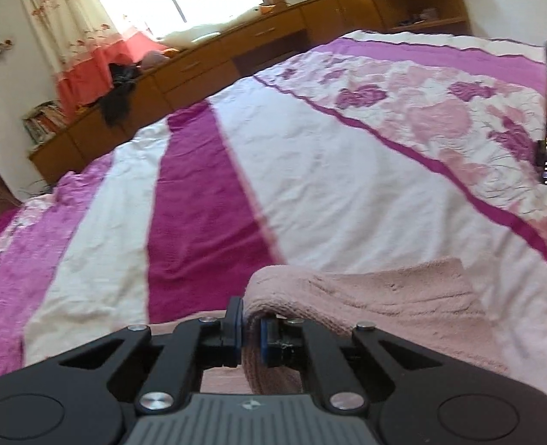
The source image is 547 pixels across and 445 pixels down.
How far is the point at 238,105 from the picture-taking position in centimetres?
95.5

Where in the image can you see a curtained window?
(90, 20)

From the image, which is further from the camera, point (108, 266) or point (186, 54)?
point (186, 54)

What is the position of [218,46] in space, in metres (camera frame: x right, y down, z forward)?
(-0.360, -1.212, 1.961)

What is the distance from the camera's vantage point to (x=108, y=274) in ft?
1.555

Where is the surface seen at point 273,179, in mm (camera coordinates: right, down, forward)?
(0, -63, 474)

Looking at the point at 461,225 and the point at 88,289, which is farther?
the point at 88,289

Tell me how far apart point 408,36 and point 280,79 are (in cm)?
46.1

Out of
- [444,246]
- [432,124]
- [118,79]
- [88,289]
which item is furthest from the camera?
[118,79]

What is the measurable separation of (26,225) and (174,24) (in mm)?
2046

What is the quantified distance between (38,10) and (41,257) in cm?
233.6

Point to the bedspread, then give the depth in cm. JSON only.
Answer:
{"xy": [297, 175], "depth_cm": 45.2}

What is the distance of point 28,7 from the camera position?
156.1 cm

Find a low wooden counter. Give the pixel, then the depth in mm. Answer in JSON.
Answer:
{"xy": [254, 42], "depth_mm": 1991}

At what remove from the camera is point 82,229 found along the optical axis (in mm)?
702

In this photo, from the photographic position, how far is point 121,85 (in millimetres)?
1891

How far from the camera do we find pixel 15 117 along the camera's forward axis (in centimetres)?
187.9

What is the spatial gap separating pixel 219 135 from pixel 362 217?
1.767 ft

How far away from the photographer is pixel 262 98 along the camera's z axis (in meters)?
0.883

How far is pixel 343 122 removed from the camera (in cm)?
52.2
